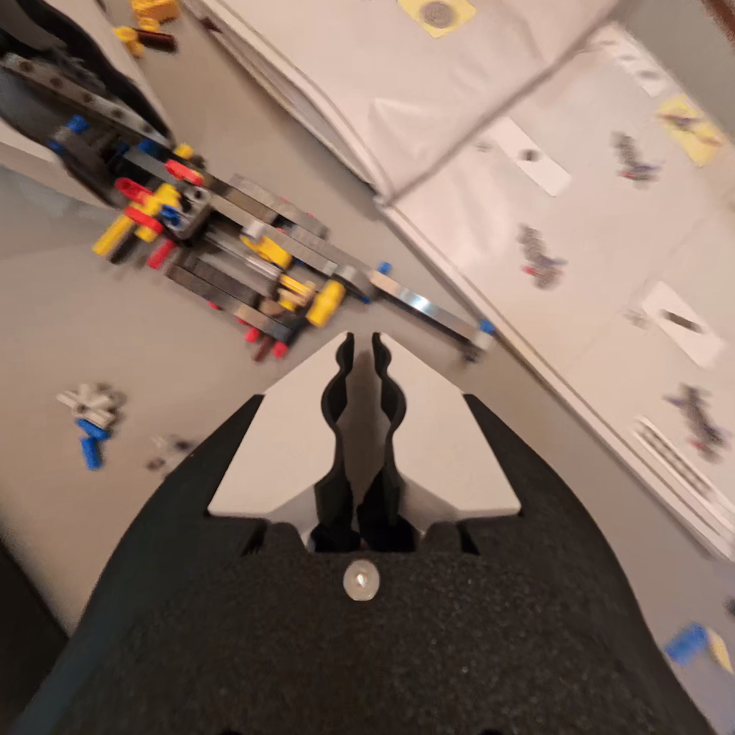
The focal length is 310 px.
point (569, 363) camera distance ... 17 centimeters
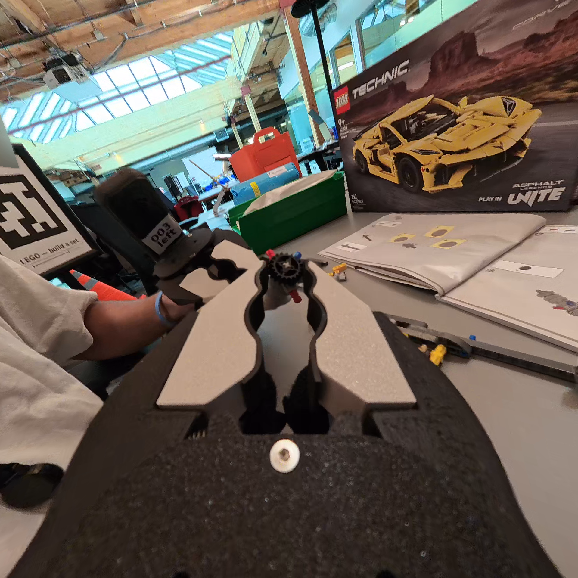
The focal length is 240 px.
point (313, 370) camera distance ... 7 centimeters
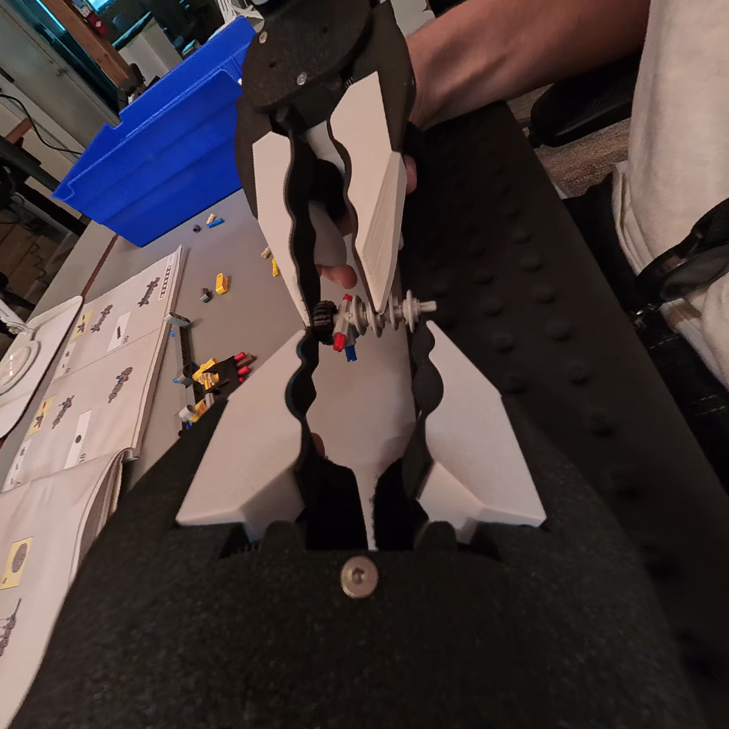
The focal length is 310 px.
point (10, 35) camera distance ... 346 centimeters
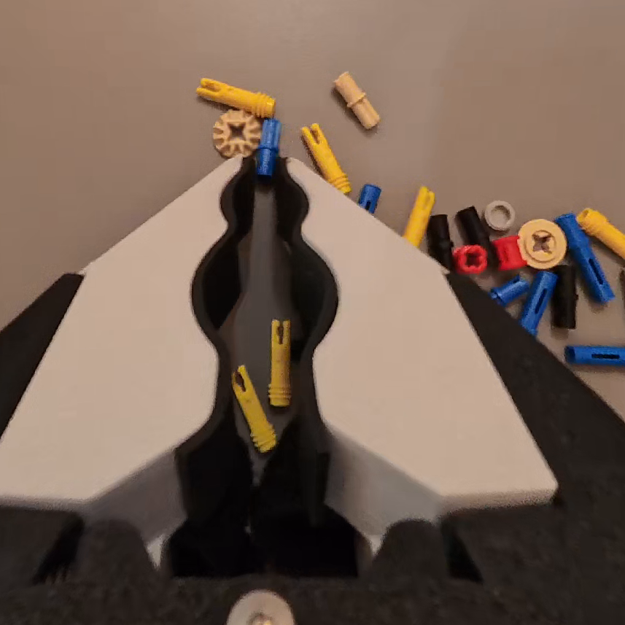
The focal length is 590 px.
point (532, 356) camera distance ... 8 centimeters
